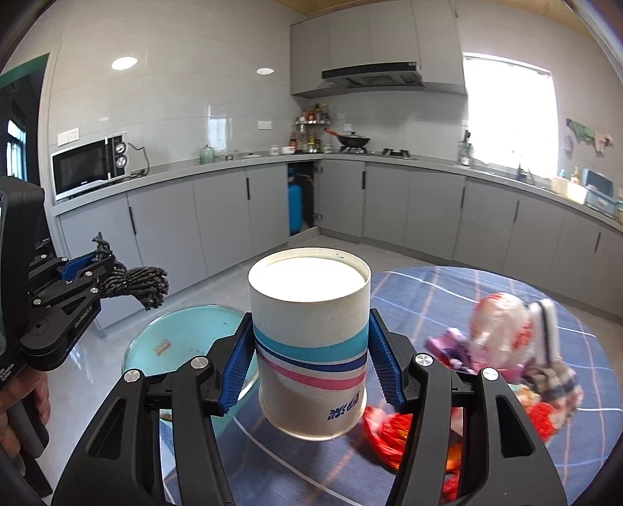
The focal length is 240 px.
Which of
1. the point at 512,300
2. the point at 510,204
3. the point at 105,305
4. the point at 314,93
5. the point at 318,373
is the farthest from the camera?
the point at 314,93

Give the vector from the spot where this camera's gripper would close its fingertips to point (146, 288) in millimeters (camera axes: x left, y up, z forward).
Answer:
(153, 6, 59)

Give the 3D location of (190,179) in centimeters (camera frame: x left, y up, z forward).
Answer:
(64.7, 41.9, 116.4)

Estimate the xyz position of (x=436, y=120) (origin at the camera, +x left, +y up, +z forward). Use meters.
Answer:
(-1.182, 1.249, 1.739)

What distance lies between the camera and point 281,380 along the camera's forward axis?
0.294ft

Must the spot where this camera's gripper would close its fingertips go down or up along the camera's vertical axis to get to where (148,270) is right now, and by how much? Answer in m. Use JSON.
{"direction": "up", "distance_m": 0.023}

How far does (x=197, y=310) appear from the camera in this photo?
1.213 feet

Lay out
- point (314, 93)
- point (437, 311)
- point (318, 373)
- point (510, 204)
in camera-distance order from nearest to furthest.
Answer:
point (318, 373) < point (437, 311) < point (510, 204) < point (314, 93)

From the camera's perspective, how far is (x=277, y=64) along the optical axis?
1.905 m

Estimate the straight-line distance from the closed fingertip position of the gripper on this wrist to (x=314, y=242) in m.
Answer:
2.050

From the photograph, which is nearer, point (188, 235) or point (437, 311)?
point (437, 311)

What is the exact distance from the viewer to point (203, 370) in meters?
0.067

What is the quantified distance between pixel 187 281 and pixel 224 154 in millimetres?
1156

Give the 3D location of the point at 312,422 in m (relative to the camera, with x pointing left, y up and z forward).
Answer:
(-0.002, -0.077, 0.092)

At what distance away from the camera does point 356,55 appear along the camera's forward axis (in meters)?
1.605

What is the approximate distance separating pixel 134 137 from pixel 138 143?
59 millimetres

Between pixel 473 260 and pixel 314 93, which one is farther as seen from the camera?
pixel 314 93

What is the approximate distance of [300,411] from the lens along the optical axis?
9.1 centimetres

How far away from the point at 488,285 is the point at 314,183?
195.3 centimetres

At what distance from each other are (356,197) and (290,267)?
1966 mm

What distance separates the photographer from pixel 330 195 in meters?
2.118

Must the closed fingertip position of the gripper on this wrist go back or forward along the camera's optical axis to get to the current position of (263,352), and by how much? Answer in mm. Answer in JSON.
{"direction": "back", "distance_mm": 37}

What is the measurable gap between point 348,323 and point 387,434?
143mm

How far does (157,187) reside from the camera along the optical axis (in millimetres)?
1018

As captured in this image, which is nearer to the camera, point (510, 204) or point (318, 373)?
point (318, 373)

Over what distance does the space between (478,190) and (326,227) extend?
140.3cm

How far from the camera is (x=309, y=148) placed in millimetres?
2460
